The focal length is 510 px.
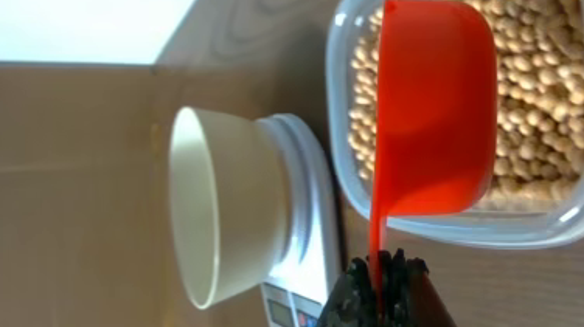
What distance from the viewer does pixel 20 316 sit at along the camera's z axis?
1105 millimetres

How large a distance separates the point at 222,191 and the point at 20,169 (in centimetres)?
88.9

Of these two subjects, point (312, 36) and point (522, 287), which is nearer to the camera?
point (522, 287)

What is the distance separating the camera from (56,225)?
1134 mm

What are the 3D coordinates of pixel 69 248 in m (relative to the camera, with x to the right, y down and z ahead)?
(-0.455, 0.174, 1.139)

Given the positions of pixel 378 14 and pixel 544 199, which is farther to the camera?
pixel 378 14

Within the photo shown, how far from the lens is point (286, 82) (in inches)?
19.87

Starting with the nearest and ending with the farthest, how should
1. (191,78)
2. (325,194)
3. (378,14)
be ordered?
(378,14) < (325,194) < (191,78)

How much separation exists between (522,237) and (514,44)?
0.232ft

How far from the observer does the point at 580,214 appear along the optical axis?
0.138 m

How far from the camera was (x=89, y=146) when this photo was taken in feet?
3.807

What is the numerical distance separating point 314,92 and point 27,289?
0.912 meters

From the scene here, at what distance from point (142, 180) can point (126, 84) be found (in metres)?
0.220

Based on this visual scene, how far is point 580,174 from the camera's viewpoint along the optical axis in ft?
0.507

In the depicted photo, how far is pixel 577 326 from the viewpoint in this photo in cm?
21.9

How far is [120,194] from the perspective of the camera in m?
1.181

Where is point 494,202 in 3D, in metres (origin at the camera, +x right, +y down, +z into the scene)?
(0.077, 0.015, 0.184)

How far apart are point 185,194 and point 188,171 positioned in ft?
0.078

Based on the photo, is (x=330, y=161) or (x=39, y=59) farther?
(x=39, y=59)

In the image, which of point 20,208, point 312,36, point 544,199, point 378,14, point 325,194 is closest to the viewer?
point 544,199

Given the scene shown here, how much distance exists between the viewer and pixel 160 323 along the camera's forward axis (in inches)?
47.26

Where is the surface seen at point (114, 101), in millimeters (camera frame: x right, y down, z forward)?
(-388, -141, 1182)

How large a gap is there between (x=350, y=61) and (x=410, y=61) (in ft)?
0.523
